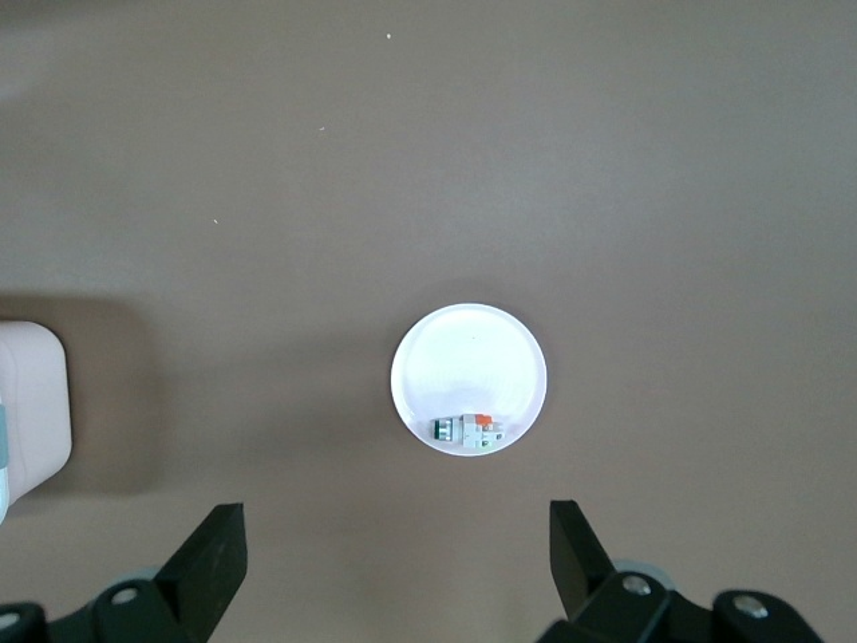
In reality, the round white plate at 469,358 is 18.4 cm wide.
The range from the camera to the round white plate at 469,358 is 62.5 cm.
